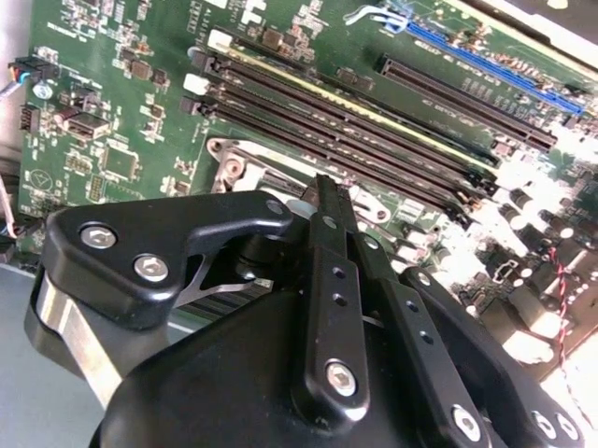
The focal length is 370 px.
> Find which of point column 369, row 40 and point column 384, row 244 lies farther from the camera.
Point column 384, row 244.
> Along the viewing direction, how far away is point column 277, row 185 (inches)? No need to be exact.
Roughly 7 inches.
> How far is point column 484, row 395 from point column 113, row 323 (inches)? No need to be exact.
Roughly 3 inches.
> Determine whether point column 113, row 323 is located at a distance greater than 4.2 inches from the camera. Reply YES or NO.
NO.
